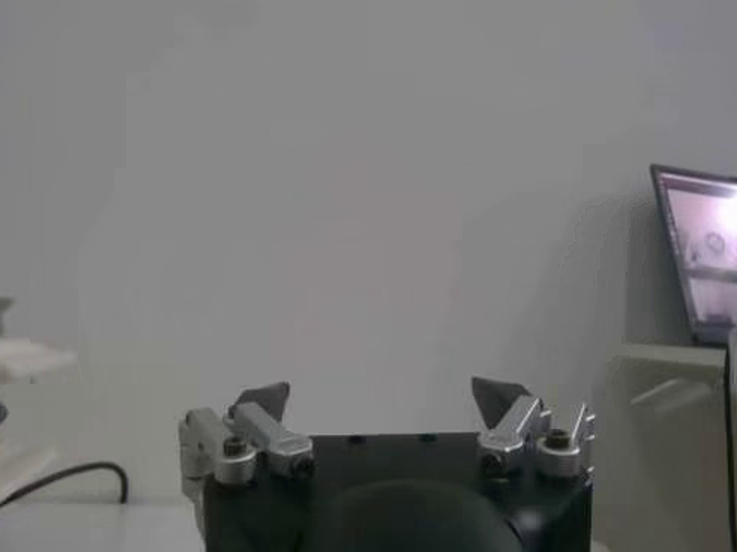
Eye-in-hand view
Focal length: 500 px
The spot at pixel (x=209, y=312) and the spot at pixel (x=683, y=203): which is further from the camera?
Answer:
The spot at pixel (x=683, y=203)
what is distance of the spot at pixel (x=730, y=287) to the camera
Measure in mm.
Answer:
673 mm
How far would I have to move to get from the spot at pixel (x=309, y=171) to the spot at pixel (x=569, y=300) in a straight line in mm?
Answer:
404 mm
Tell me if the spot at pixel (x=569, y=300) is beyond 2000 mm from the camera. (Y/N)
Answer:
N
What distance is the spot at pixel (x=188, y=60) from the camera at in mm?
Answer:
593 mm
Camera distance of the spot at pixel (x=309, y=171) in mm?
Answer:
627 mm
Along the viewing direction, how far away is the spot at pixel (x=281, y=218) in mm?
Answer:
616 mm
